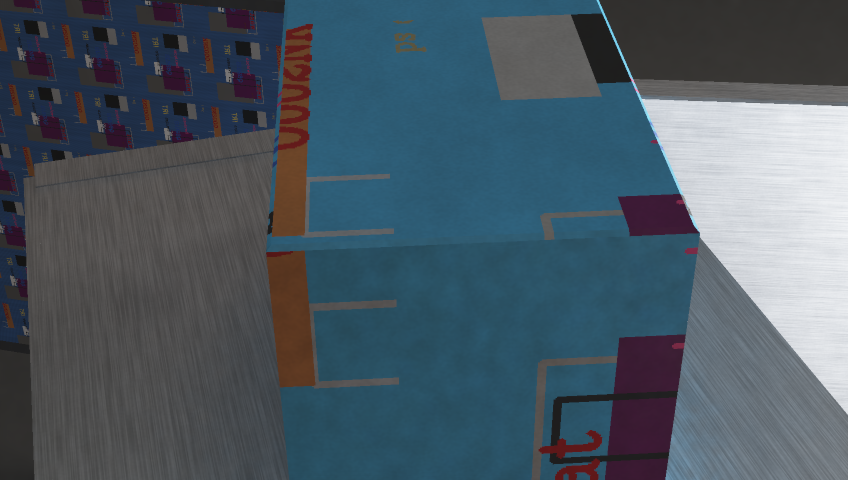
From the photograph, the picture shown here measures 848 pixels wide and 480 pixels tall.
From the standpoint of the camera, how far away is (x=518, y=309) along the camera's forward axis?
0.193 meters

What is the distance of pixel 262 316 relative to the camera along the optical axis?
1.078ft

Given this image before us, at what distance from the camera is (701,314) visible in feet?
1.074

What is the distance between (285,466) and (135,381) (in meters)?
0.050

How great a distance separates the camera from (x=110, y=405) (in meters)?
0.300

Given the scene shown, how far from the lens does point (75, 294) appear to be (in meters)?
0.338

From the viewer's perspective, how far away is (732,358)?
31.2 cm

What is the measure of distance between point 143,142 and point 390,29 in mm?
672

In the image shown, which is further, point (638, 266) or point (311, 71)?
point (311, 71)

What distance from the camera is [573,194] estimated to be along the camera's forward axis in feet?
0.640

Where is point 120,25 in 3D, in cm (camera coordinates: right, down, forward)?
(-20.6, -14.5, 83.7)

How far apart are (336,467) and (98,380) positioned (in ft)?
0.387

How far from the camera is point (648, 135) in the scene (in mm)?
210

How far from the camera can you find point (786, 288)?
0.468m

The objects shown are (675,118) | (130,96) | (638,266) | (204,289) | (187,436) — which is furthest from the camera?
(130,96)

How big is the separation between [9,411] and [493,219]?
109.5cm

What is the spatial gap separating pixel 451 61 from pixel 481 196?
4.8cm

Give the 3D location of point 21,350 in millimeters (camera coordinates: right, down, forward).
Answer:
(-340, 93, 1044)

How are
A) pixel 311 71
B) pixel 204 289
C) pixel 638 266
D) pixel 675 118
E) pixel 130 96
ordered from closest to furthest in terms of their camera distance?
pixel 638 266, pixel 311 71, pixel 204 289, pixel 675 118, pixel 130 96

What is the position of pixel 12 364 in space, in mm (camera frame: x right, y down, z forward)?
(-416, 126, 1248)

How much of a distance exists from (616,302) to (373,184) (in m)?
0.043

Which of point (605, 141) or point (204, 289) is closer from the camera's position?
point (605, 141)

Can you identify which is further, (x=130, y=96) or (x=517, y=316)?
(x=130, y=96)
